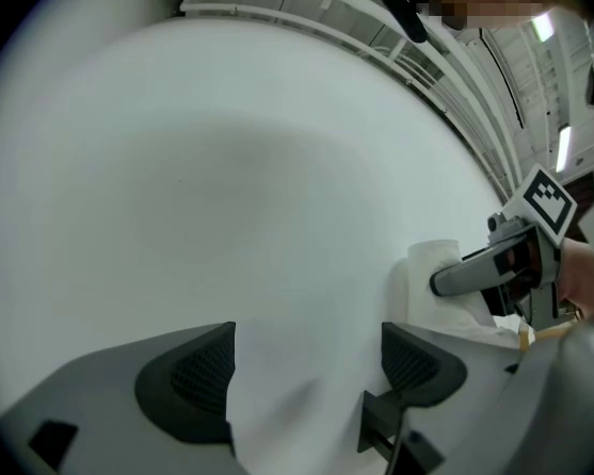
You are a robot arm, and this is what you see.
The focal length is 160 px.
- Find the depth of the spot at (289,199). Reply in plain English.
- The estimated depth of the spot at (289,199) from the camera is 161 mm.
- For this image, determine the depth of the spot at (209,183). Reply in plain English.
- The camera's distance to the spot at (209,183) comes out to 140 mm.
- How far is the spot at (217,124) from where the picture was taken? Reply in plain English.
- From the lens, the spot at (217,124) is about 165 mm away.
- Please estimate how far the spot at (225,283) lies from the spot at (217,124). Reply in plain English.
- The distance from the spot at (225,283) to the spot at (217,124) is 184 mm.
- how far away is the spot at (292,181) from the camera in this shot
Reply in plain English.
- From where the picture was taken, the spot at (292,181) is about 169 mm away.
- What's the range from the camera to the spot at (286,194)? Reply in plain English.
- From the viewpoint of this photo, the spot at (286,194) is 162 mm away.
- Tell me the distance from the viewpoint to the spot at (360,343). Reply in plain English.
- The depth of the spot at (360,343) is 133 mm.
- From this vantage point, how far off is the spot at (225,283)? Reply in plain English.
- The camera is separated from the spot at (225,283) by 119 mm.
